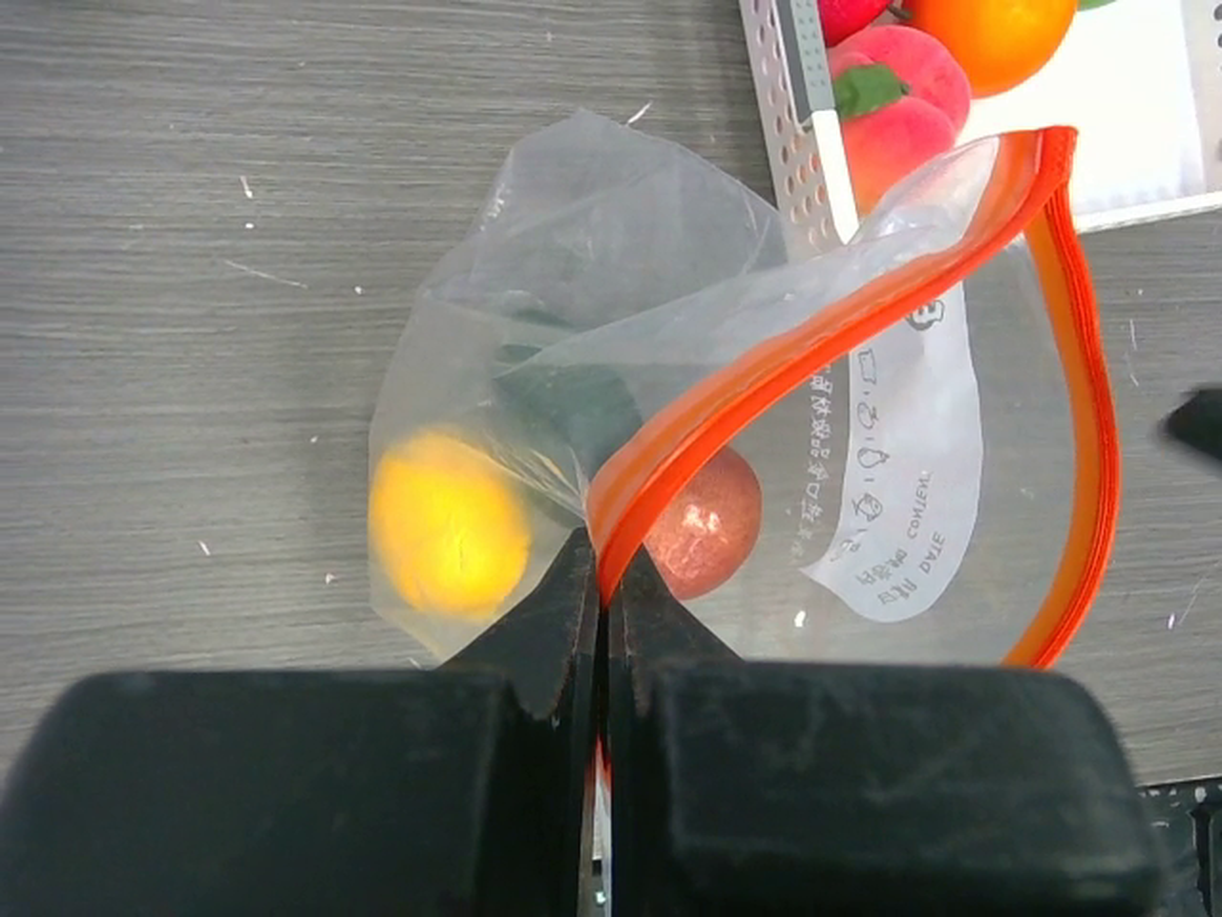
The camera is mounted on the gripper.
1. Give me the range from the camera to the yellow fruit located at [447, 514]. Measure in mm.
roughly 305 millimeters
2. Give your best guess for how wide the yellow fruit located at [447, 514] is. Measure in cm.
roughly 6.8 centimeters
